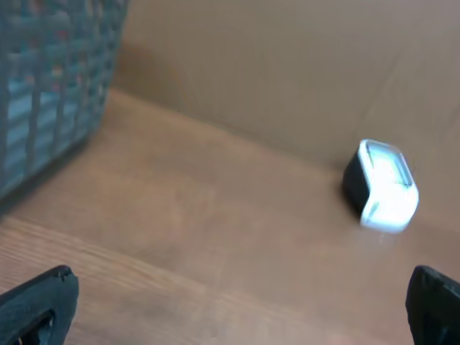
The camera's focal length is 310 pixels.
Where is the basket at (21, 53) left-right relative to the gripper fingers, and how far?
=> Left by 5.7 in.
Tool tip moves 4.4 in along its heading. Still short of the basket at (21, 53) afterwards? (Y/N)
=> Y.
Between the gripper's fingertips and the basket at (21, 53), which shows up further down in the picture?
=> The gripper's fingertips.
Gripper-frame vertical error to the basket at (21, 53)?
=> Up by 2.1 in.
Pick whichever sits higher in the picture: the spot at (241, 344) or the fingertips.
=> The fingertips.
